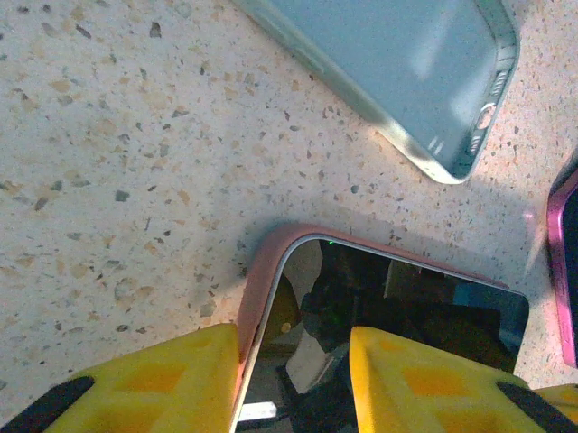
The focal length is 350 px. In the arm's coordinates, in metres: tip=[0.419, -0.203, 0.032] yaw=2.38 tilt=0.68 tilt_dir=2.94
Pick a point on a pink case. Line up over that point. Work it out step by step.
Pink case: at (257, 280)
Spot straight below the gripper: (285, 339)
Error right in the image: about -0.004 m
Error up in the image: about 0.016 m
Image right, in the arm's axes = (cos(yaw), sin(yaw)) = (cos(2.38), sin(2.38)) = (-0.724, 0.690)
Image up, in the arm's axes = (-sin(yaw), cos(yaw)) = (-0.690, -0.724)
Move = error right * image right + error up * image up = -0.004 * (-0.724, 0.690) + 0.016 * (-0.690, -0.724) = (-0.008, -0.014) m
New position = tip + move = (0.419, -0.203) + (-0.008, -0.014) = (0.411, -0.217) m
Length of the move = sqrt((-0.008)^2 + (-0.014)^2) = 0.016 m
Lined up already (within 0.02 m)? 0.016 < 0.02, so yes
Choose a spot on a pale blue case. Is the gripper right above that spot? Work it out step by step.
Pale blue case: at (406, 72)
Spot straight below the gripper: (285, 339)
Error right in the image: about 0.059 m
Error up in the image: about 0.081 m
Image right, in the arm's axes = (cos(yaw), sin(yaw)) = (cos(2.38), sin(2.38)) = (-0.724, 0.690)
Image up, in the arm's axes = (-sin(yaw), cos(yaw)) = (-0.690, -0.724)
Move = error right * image right + error up * image up = 0.059 * (-0.724, 0.690) + 0.081 * (-0.690, -0.724) = (-0.099, -0.018) m
New position = tip + move = (0.419, -0.203) + (-0.099, -0.018) = (0.320, -0.221) m
Length of the move = sqrt((-0.099)^2 + (-0.018)^2) = 0.101 m
Lined up (within 0.02 m)? 0.101 >= 0.02, so no
